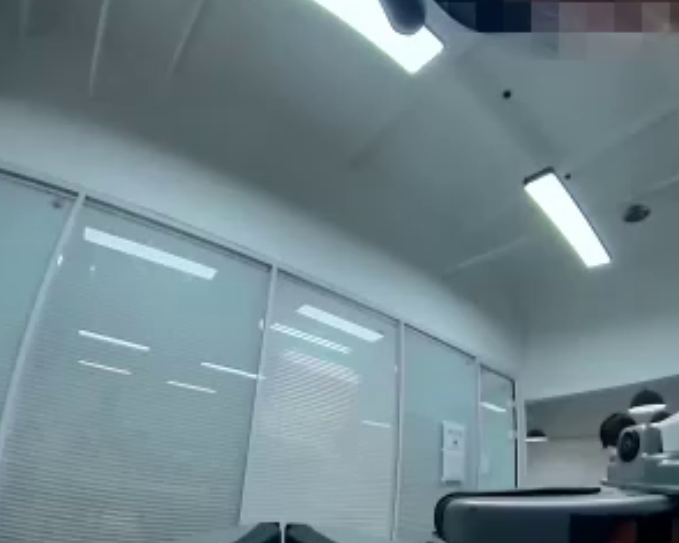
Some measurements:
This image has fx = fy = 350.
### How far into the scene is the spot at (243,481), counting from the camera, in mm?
1433 millimetres

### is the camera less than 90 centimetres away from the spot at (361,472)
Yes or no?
no

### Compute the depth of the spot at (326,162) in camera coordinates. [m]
2.820 metres

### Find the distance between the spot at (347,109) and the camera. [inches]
103.2 inches

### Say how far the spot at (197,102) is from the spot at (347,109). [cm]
107.0 centimetres

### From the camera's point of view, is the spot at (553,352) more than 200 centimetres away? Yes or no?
yes

